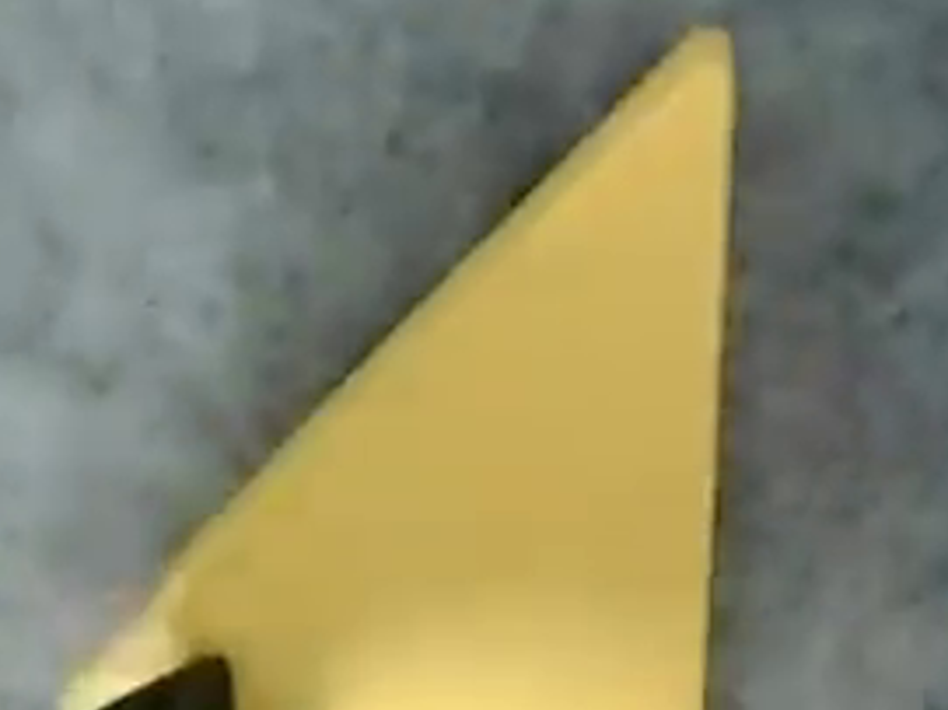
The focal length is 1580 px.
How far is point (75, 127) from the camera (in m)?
0.105
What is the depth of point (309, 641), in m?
0.113
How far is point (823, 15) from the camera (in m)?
0.100
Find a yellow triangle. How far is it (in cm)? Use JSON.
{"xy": [453, 596], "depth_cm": 10.9}
